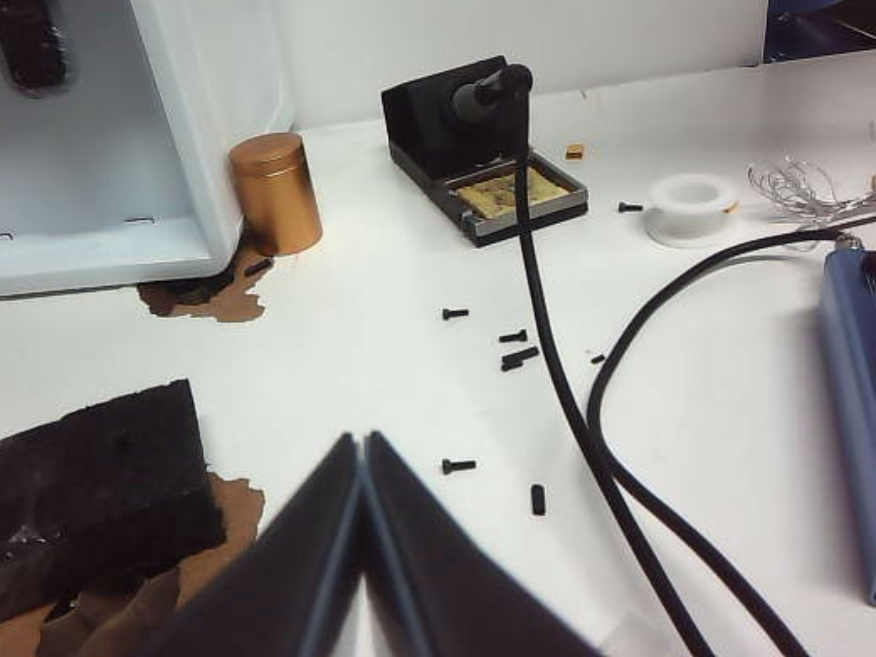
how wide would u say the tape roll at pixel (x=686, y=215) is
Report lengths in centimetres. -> About 4 centimetres across.
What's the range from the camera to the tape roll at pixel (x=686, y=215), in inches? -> It's roughly 16 inches from the lens.
